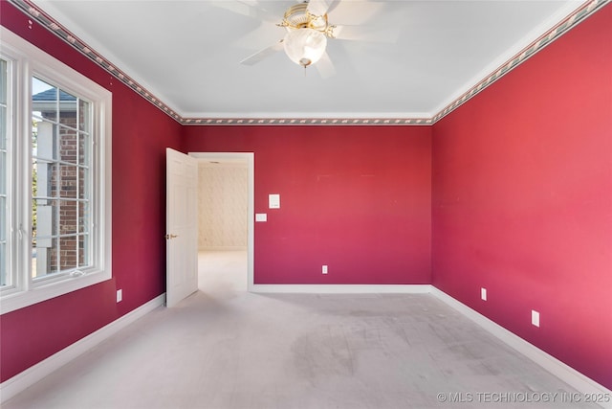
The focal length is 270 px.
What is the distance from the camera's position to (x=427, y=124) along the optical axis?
3.98m

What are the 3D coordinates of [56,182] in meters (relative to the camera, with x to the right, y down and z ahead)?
(-1.98, -0.17, 2.12)

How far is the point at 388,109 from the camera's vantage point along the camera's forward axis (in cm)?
380

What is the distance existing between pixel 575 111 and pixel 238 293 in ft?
12.9

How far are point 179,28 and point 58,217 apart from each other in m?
1.77

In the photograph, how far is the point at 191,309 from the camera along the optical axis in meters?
3.21

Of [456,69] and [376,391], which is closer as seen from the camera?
[376,391]

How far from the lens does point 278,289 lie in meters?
3.91

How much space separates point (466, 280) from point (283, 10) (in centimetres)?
324

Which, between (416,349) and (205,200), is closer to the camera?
(416,349)

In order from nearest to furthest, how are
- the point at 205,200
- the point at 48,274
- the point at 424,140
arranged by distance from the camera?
the point at 48,274, the point at 424,140, the point at 205,200

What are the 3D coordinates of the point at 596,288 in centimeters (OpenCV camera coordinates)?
(184, 53, 169)

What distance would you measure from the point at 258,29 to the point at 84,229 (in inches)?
88.9

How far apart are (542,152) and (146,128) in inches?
153

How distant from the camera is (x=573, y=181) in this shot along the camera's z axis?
6.01 feet

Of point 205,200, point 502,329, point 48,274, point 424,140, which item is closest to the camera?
point 48,274

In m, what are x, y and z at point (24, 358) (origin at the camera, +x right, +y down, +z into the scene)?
(-1.87, 1.02, 1.77)

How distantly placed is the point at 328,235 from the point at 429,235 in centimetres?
151

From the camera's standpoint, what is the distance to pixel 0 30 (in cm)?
160

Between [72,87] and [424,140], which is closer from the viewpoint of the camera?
[72,87]

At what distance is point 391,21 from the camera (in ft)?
6.45

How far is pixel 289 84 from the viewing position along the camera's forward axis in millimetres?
2992

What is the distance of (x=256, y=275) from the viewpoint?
3.92 meters
